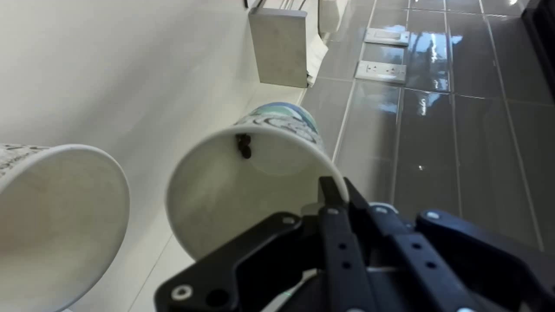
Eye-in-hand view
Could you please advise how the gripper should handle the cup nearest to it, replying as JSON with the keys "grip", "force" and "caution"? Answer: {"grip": "close the fingers on the cup's wall", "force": "gentle", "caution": "avoid squeezing the rim hard or knocking the neighbouring cup"}
Compute the depth of the point at (x=419, y=113) in camera coordinates. Answer: 0.639 m.
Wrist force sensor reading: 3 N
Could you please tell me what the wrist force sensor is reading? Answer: The wrist force sensor is reading 3 N.
What is the depth value of the patterned paper cup seen at (x=243, y=186)? Answer: Its depth is about 0.215 m.
I need to know which of the point at (x=91, y=205) and the point at (x=45, y=36) is farther from the camera. Answer: It's the point at (x=45, y=36).
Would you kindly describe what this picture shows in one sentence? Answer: A black robotic gripper is near two cups with patterned outsides and pale insides, with dark grey tiles and white electrical outlets in the background.
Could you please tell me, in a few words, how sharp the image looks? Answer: Somewhat soft and blurry
